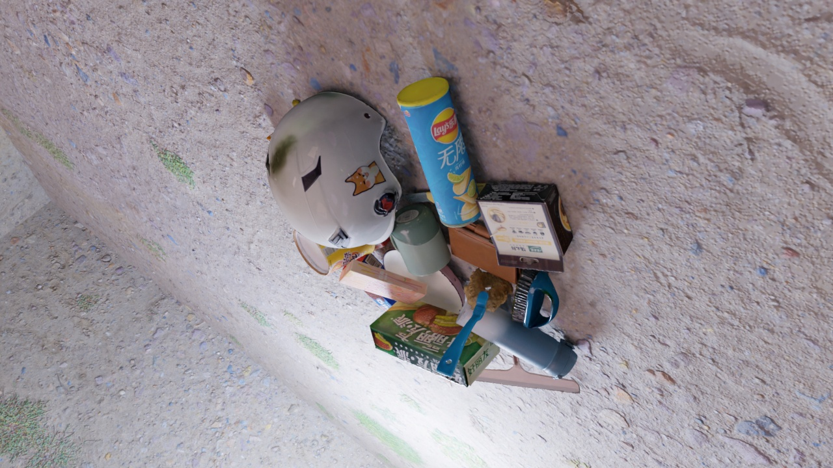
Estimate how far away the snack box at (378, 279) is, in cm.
116.5
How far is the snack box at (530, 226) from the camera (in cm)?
86.8
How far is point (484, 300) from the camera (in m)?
0.948
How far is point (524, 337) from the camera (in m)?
1.035
